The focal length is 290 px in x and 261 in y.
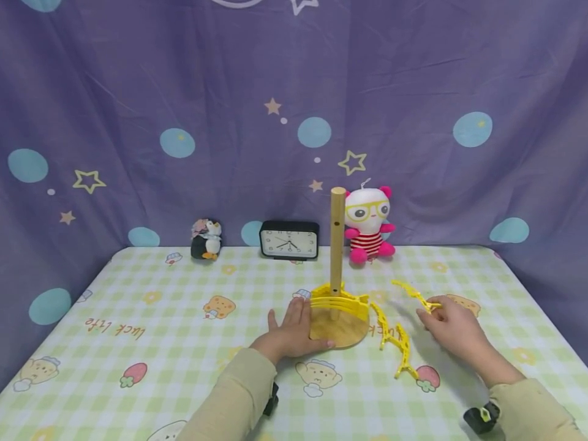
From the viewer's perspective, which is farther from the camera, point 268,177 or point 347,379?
point 268,177

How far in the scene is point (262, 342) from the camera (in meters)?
0.464

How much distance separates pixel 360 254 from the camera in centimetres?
70.6

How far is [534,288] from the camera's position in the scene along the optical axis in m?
0.619

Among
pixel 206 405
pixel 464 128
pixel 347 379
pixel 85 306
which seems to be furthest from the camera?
pixel 85 306

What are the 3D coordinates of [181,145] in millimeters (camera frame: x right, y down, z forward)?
(-249, -184, 645)

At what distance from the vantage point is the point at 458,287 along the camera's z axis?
648mm

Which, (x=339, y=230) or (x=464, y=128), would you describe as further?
(x=464, y=128)

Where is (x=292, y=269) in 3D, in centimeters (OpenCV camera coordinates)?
(-0.4, 13.2, 71.5)

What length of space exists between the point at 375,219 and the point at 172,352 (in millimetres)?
516

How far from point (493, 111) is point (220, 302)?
687 millimetres

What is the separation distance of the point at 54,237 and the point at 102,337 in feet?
0.862

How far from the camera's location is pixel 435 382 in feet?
1.590

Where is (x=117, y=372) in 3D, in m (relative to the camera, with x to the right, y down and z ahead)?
(-0.318, 0.303, 0.521)

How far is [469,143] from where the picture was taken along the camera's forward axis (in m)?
0.587

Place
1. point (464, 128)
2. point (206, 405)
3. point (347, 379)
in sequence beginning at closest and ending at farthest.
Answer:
point (206, 405) < point (347, 379) < point (464, 128)

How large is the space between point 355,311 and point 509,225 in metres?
0.440

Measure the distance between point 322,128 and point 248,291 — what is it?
432 millimetres

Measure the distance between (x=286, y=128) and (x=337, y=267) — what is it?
0.350 metres

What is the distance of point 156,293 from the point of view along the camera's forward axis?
666mm

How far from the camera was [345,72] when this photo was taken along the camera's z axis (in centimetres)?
54.9

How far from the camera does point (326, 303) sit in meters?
0.548
